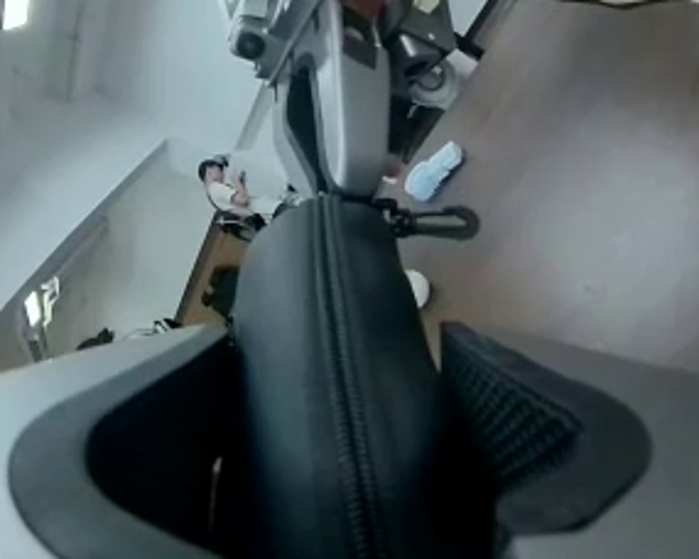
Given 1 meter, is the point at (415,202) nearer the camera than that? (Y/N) Y
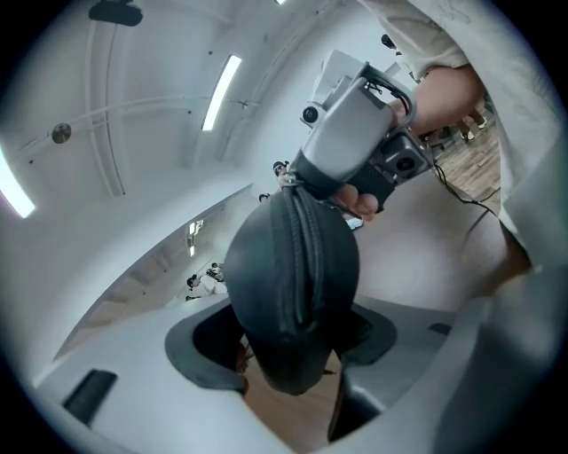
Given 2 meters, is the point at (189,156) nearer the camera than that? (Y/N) N
